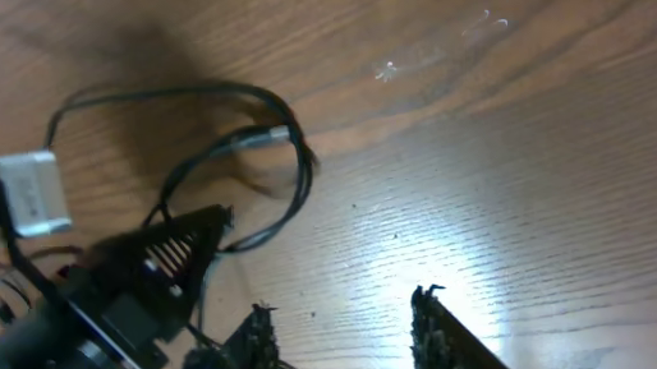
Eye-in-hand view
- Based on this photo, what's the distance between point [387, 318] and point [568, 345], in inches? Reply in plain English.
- Point [568, 345] lies at a distance from point [387, 318] of about 4.9 in.
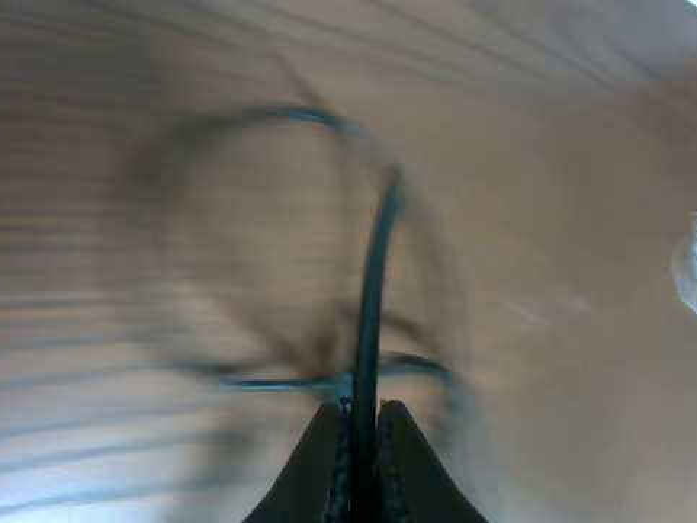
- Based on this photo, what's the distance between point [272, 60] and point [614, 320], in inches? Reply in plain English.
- Point [614, 320] lies at a distance from point [272, 60] of about 13.9 in.
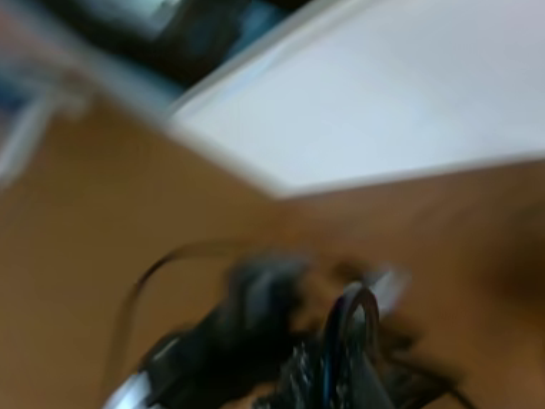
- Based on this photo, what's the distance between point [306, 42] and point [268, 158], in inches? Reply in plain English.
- Point [268, 158] lies at a distance from point [306, 42] of about 18.0 in.
